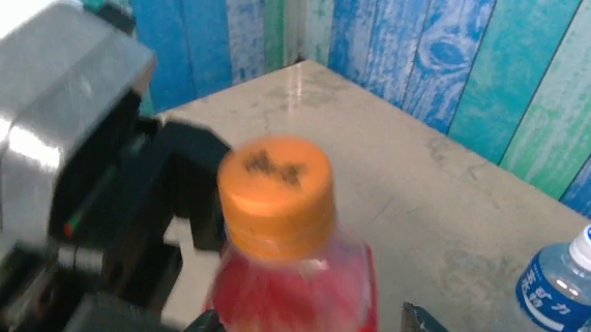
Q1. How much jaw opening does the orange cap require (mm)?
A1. The orange cap has a width of 28 millimeters.

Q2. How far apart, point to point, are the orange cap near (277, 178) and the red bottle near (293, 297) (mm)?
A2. The red bottle near (293, 297) lies at a distance from the orange cap near (277, 178) of about 37 millimeters.

